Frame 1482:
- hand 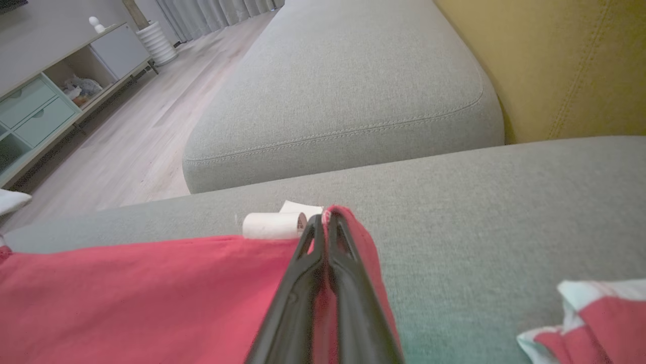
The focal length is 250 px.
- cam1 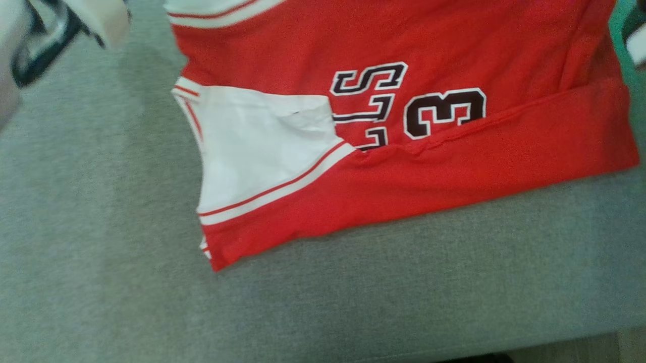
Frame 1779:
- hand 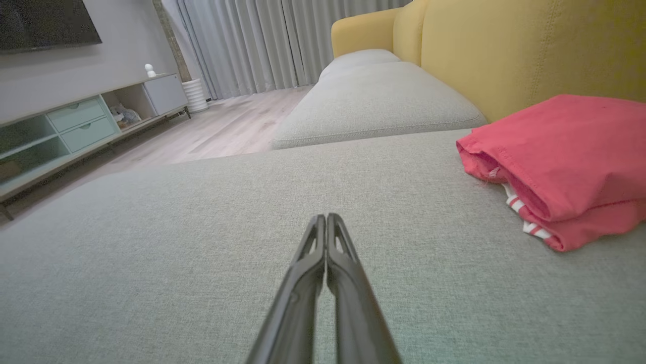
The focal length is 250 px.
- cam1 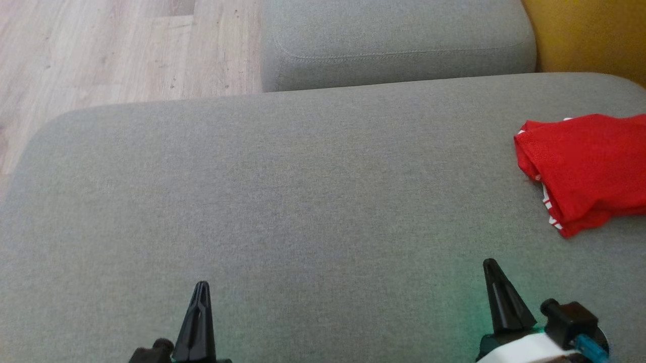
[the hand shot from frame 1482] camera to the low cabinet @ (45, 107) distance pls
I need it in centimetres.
155.0 centimeters
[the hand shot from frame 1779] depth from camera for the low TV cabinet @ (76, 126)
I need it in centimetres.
168.0 centimeters
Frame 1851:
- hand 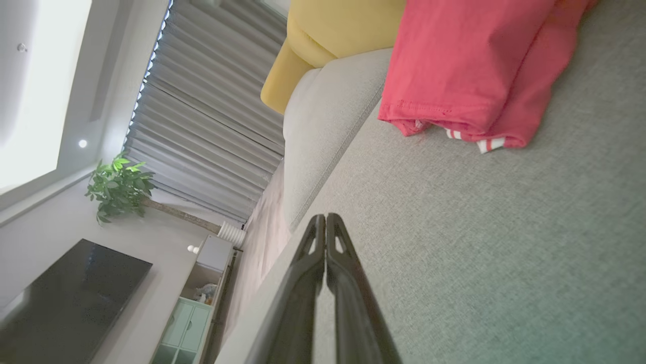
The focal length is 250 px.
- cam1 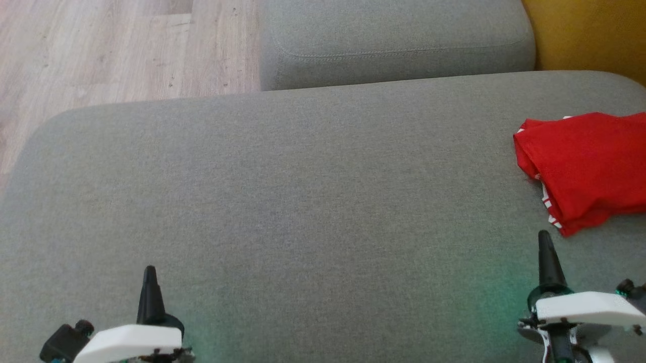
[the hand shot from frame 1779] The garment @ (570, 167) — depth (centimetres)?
18.5 centimeters
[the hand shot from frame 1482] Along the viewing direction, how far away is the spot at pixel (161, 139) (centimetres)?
136.7 centimeters
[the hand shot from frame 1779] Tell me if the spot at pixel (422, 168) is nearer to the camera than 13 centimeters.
No
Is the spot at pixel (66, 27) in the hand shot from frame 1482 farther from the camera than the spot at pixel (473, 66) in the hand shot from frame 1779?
Yes
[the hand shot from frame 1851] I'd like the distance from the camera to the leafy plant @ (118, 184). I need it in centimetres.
277.9 centimeters
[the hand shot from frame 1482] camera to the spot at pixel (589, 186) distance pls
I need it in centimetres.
17.1 centimeters
